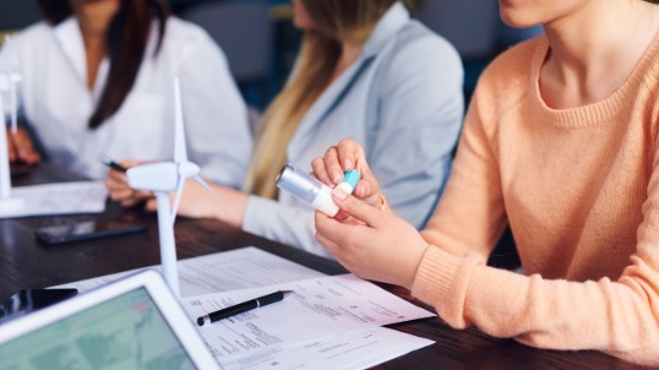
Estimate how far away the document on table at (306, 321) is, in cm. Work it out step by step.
Opposite edges: (207, 344), (428, 310)
Physical size across the view ~ 28.7 cm
Apparent size = sqrt((428 - 207)**2 + (344 - 310)**2) = 224 px
Focal length ~ 930 px
Distance from the camera = focal length * physical size / apparent size = 930 * 28.7 / 224 = 119.2 cm
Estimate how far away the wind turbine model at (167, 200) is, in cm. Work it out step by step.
Opposite edges: (175, 77), (179, 295)
Physical size across the view ~ 26.5 cm
Apparent size = sqrt((179 - 175)**2 + (295 - 77)**2) = 218 px
Distance from the camera = focal length * physical size / apparent size = 930 * 26.5 / 218 = 113.1 cm
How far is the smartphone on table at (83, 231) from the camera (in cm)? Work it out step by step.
Opposite edges: (36, 238), (141, 223)
Physical size across the view ~ 19.0 cm
Apparent size = sqrt((141 - 36)**2 + (238 - 223)**2) = 106 px
Distance from the camera = focal length * physical size / apparent size = 930 * 19.0 / 106 = 166.7 cm
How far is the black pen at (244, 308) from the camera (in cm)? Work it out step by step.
Opposite edges: (196, 322), (291, 292)
Physical size across the view ~ 12.9 cm
Apparent size = sqrt((291 - 196)**2 + (322 - 292)**2) = 100 px
Distance from the camera = focal length * physical size / apparent size = 930 * 12.9 / 100 = 120.0 cm
